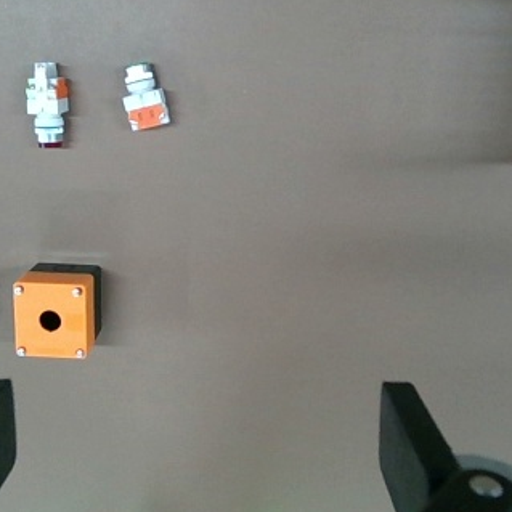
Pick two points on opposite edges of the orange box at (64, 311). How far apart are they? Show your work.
True size ~ 8.3 cm
Endpoints: (15, 311), (100, 311)
Size in pixels = 100 - 15 = 85 px
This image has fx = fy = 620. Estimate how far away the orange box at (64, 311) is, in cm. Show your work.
Distance from the camera = focal length * true size / size in pixels = 620 * 8.3 / 85 = 60.5 cm
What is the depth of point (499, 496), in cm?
10.2
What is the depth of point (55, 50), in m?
0.624
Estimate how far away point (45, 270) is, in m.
0.655
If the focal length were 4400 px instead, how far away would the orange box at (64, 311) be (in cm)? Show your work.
Distance from the camera = focal length * true size / size in pixels = 4400 * 8.3 / 85 = 429.6 cm
